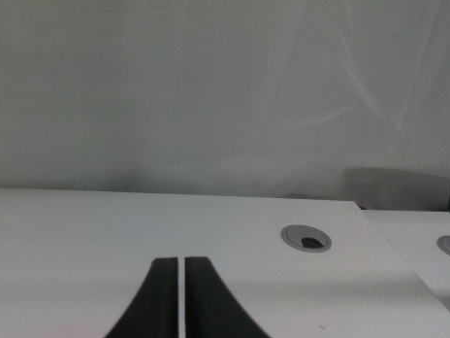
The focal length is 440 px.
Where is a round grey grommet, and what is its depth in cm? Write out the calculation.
Pixel: (307, 239)
Endpoints: (281, 233), (330, 243)
Apparent size = √((330 - 281)² + (243 - 233)²) = 50 px
True size ≈ 5.7 cm
Depth = focal length × true size / apparent size = 440 × 5.7 / 50 = 50.2 cm
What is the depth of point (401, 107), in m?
0.63
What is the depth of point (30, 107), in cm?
55.0
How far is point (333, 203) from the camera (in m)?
0.62
